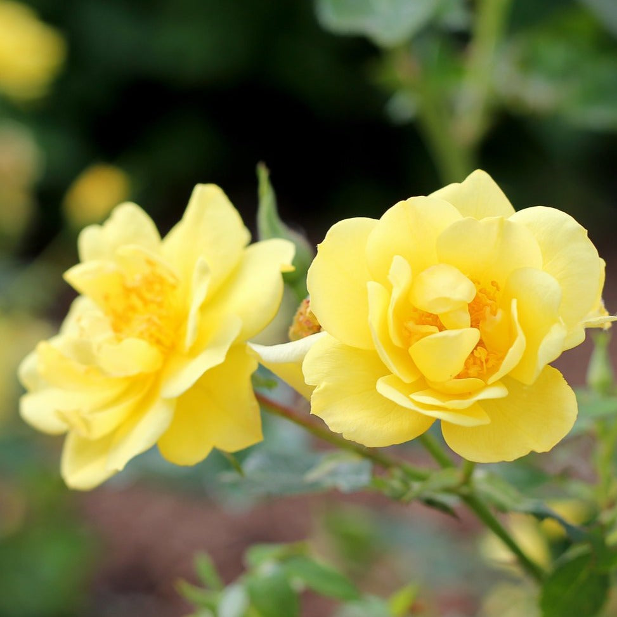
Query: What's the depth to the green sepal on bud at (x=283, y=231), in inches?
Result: 12.7 inches.
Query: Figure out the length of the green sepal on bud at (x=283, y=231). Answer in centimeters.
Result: 3.4 centimeters.
